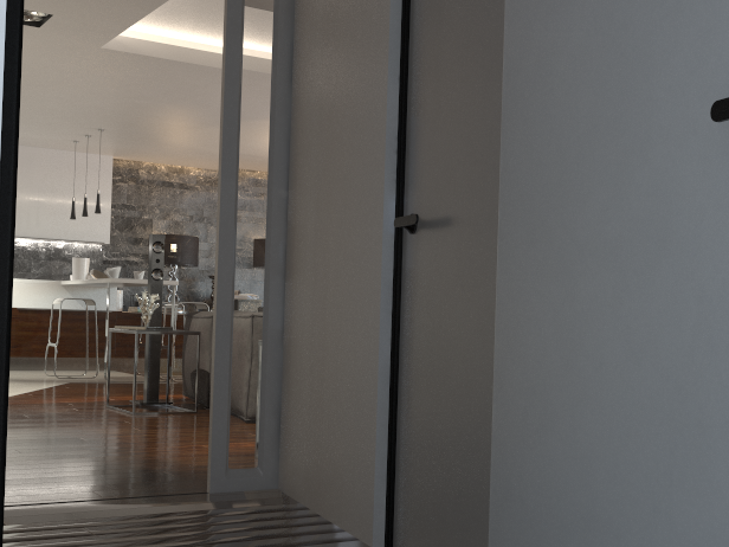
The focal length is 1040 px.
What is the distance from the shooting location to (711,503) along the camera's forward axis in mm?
1380

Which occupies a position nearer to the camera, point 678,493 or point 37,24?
point 678,493

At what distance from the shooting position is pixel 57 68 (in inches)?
317

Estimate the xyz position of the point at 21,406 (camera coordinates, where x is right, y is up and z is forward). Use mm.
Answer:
(-2369, -927, 7353)

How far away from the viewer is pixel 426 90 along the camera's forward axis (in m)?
3.00

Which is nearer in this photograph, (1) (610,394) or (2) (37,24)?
(1) (610,394)

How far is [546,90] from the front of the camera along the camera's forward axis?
1864 mm

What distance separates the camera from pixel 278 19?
13.7ft

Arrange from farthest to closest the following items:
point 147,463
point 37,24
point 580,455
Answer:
point 37,24 → point 147,463 → point 580,455

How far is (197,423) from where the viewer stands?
655 centimetres

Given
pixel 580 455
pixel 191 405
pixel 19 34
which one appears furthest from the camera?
pixel 191 405

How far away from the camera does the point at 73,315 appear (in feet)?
38.8

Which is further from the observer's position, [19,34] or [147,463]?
[147,463]

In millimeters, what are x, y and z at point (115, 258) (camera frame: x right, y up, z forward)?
(-2995, 173, 12786)

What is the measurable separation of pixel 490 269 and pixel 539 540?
895mm

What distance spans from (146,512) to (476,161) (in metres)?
1.76

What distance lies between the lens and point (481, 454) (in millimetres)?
2562

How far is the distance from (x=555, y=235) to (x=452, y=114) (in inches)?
42.6

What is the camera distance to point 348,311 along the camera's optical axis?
11.1ft

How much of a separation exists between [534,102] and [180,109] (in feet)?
25.8

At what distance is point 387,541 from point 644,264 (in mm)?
1763

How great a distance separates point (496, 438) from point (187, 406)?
5979 millimetres

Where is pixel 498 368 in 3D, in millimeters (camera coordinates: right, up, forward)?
(258, -183, 1983)
